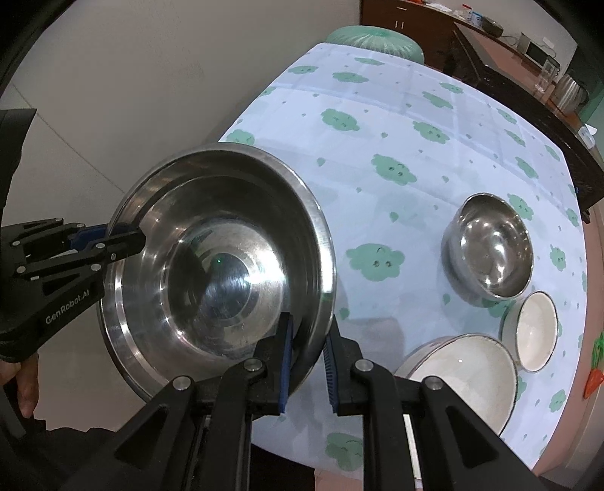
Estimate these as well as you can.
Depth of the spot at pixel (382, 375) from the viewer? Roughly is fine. approximately 7 centimeters
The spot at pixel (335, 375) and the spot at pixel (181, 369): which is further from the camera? the spot at pixel (181, 369)
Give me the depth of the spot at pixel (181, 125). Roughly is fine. approximately 48 centimeters
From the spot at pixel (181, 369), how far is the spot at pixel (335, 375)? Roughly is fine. approximately 14 centimeters
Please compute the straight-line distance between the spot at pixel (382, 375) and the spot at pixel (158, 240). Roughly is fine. approximately 19 centimeters
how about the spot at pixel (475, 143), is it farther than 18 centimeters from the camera yes
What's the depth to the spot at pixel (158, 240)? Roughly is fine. approximately 17 centimeters
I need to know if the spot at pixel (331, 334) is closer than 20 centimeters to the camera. yes
